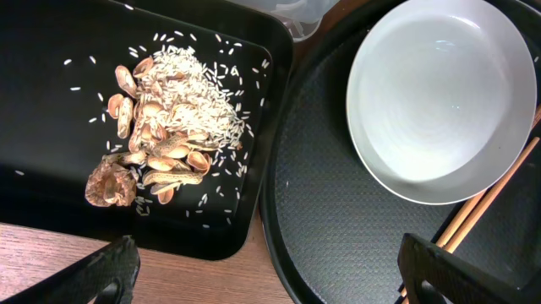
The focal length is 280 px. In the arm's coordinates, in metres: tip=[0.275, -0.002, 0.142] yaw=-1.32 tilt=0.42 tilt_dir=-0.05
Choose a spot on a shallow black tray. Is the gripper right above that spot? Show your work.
Shallow black tray: pixel (51, 51)
Going straight down, the gripper lands at: (248, 183)
Offset right in the image ≈ -0.156 m
Offset up in the image ≈ 0.107 m
Image right, in the arm's axes = (cos(yaw), sin(yaw)) = (cos(-1.32), sin(-1.32)) = (0.248, -0.969)
Image up, in the arm's axes = (-sin(yaw), cos(yaw)) = (0.969, 0.248)
Move = offset right × image right + offset up × image up = -0.156 × (0.248, -0.969) + 0.107 × (0.969, 0.248) = (0.065, 0.178) m
Goal = tip + move = (0.275, -0.002) + (0.065, 0.178) = (0.340, 0.176) m
Distance to move = √(0.065² + 0.178²) = 0.189 m
Lined up (within 0.02 m)? 0.189 ≥ 0.02, so no
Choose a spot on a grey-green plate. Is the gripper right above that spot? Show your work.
Grey-green plate: pixel (439, 93)
Going straight down, the gripper lands at: (248, 183)
Offset right in the image ≈ 0.183 m
Offset up in the image ≈ 0.083 m
Image right, in the arm's axes = (cos(yaw), sin(yaw)) = (cos(-1.32), sin(-1.32)) = (0.248, -0.969)
Image up, in the arm's axes = (-sin(yaw), cos(yaw)) = (0.969, 0.248)
Move = offset right × image right + offset up × image up = 0.183 × (0.248, -0.969) + 0.083 × (0.969, 0.248) = (0.126, -0.157) m
Goal = tip + move = (0.275, -0.002) + (0.126, -0.157) = (0.401, -0.159) m
Distance to move = √(0.126² + (-0.157)²) = 0.201 m
Lined up (within 0.02 m)? 0.201 ≥ 0.02, so no
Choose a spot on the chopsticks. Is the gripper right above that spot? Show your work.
Chopsticks: pixel (489, 194)
Going straight down, the gripper lands at: (248, 183)
Offset right in the image ≈ 0.246 m
Offset up in the image ≈ -0.016 m
Image right, in the arm's axes = (cos(yaw), sin(yaw)) = (cos(-1.32), sin(-1.32)) = (0.248, -0.969)
Image up, in the arm's axes = (-sin(yaw), cos(yaw)) = (0.969, 0.248)
Move = offset right × image right + offset up × image up = 0.246 × (0.248, -0.969) + (-0.016) × (0.969, 0.248) = (0.046, -0.242) m
Goal = tip + move = (0.275, -0.002) + (0.046, -0.242) = (0.321, -0.244) m
Distance to move = √(0.046² + (-0.242)²) = 0.246 m
Lined up (within 0.02 m)? 0.246 ≥ 0.02, so no
